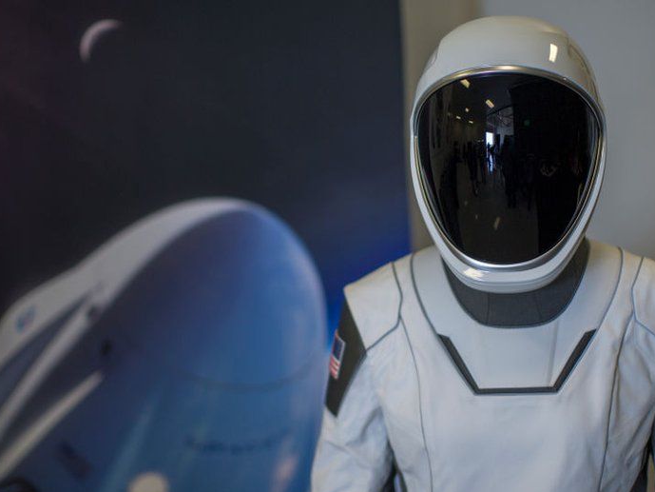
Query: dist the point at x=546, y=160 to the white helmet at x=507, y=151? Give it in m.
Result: 0.05 m
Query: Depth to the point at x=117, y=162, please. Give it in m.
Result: 1.72 m
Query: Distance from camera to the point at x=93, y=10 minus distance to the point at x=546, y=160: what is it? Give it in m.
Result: 0.33 m
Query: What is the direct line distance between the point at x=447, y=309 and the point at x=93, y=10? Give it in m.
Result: 0.76 m
